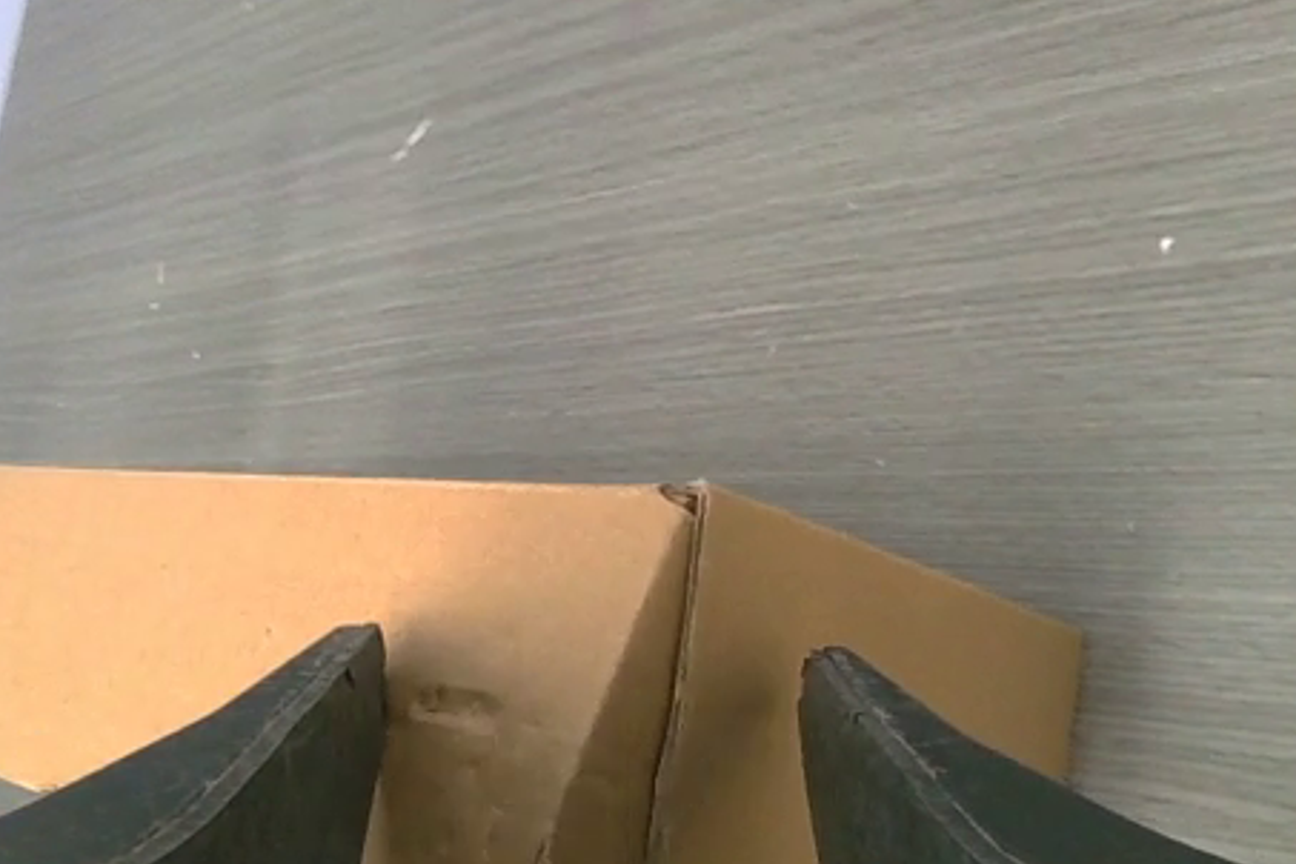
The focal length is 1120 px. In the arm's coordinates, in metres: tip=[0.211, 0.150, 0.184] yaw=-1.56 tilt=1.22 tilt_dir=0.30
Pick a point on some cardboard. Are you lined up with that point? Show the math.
Cardboard: at (590, 802)
Spot straight below the gripper: (589, 663)
Gap right in the picture ≈ 0.012 m
Gap up in the picture ≈ -0.018 m
Picture right, in the arm's axes = (cos(yaw), sin(yaw)) = (cos(-1.56), sin(-1.56)) = (0.011, -1.000)
Picture up, in the arm's axes = (-sin(yaw), cos(yaw)) = (1.000, 0.011)
Move = gap right · picture right + gap up · picture up = 0.012 · (0.011, -1.000) + (-0.018) · (1.000, 0.011) = (-0.018, -0.012) m
Goal = tip + move = (0.211, 0.150) + (-0.018, -0.012) = (0.193, 0.138) m
Distance to move = √((-0.018)² + (-0.012)²) = 0.022 m
Lined up (within 0.02 m)? 0.022 ≥ 0.02, so no
